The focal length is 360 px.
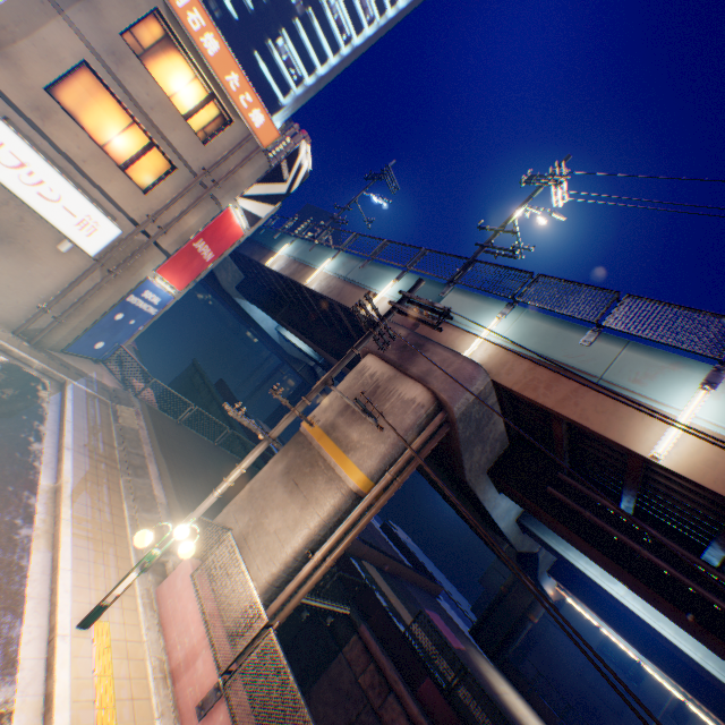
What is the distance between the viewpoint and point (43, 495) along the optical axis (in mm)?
8305

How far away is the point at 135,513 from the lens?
389 inches

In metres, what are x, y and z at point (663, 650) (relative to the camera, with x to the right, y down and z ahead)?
(15.71, 15.06, 18.94)

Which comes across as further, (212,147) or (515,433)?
(212,147)

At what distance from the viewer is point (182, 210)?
14633mm

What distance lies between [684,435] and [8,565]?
1291 centimetres

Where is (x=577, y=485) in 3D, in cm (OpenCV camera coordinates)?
(608, 348, 1027)

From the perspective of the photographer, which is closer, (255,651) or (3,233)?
(255,651)

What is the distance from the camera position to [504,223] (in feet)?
48.1

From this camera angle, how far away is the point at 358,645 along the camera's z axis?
15125 millimetres

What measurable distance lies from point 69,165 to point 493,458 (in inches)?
680

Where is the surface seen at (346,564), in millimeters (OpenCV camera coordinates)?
(-797, 9814, 17594)

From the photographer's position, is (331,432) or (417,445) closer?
(417,445)

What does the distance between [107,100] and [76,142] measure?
1.92 meters

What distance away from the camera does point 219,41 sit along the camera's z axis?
13148 millimetres

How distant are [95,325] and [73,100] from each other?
7847mm

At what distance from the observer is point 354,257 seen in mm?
17469

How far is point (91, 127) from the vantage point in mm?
12625

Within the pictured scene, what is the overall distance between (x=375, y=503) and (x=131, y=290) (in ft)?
43.1

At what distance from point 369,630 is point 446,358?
1260cm

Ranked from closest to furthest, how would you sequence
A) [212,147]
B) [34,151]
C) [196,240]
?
1. [34,151]
2. [212,147]
3. [196,240]

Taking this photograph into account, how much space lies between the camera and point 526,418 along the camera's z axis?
35.9ft

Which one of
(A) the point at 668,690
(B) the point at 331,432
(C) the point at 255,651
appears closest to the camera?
(C) the point at 255,651
